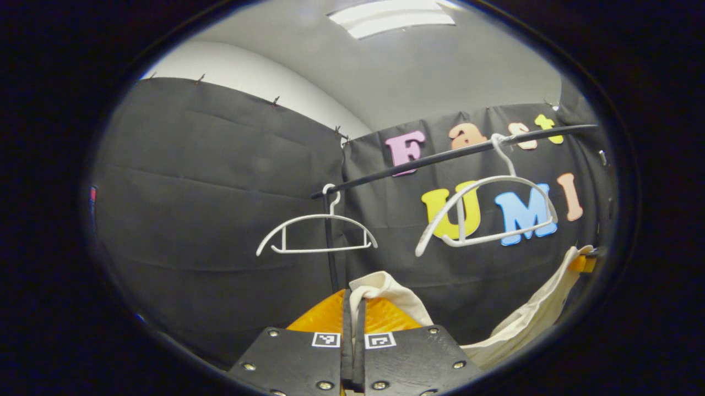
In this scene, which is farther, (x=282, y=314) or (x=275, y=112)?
(x=275, y=112)

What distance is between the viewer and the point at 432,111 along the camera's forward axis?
7.899 feet

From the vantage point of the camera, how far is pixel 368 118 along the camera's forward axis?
113.96 inches

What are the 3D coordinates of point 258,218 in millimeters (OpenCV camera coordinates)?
(-465, 98, 779)

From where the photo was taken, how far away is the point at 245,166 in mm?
797

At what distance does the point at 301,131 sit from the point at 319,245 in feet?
3.107

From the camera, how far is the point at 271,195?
2.891 feet

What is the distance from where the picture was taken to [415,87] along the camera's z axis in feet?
6.481

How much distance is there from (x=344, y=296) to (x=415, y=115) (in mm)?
3244

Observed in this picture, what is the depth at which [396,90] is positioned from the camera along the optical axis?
2.115 meters

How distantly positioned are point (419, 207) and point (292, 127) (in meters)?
1.082

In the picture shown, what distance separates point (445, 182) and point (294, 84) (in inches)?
85.74

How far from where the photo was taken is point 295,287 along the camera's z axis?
801 millimetres

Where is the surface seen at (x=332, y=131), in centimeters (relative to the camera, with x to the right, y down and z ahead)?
(-18.5, -74.8, 152.7)

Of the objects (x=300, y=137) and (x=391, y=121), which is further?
(x=391, y=121)

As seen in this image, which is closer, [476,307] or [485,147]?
[485,147]

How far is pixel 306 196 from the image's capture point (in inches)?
41.84

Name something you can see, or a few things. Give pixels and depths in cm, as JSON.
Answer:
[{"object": "dark rail", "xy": [440, 157], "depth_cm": 33.4}]
